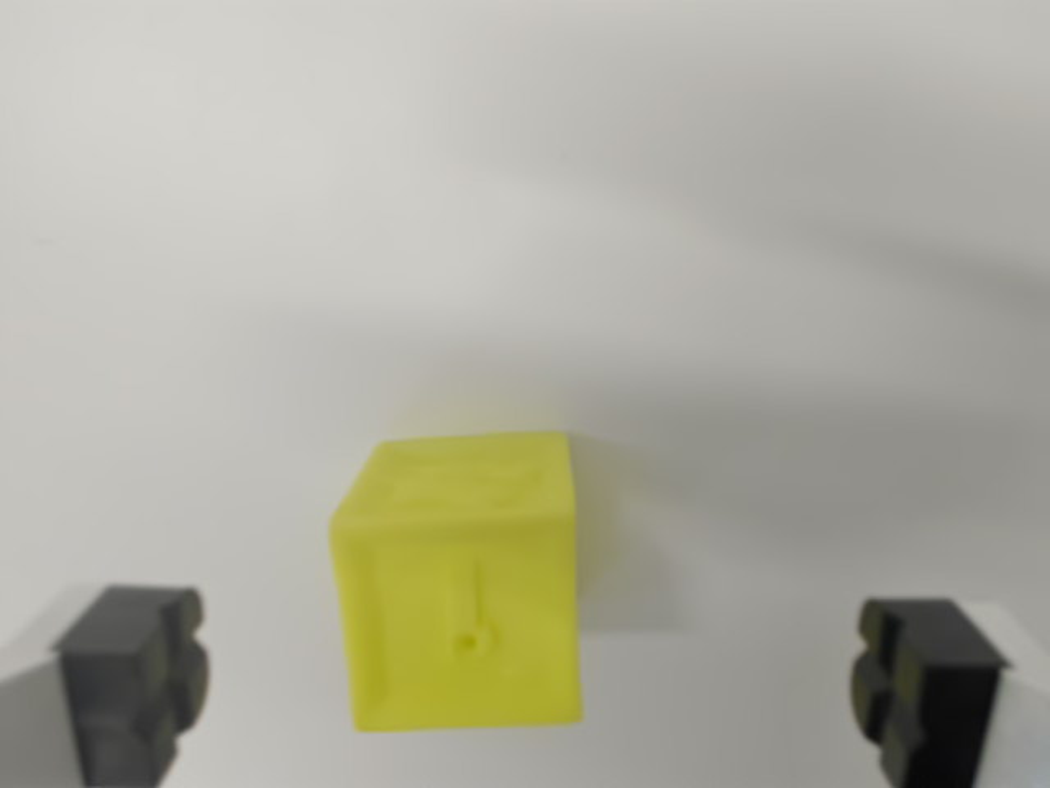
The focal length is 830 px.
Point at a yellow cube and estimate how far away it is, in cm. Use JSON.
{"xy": [453, 529], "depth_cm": 18.3}
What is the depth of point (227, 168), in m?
0.21
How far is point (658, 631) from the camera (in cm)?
24.9
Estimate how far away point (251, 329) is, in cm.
22.2
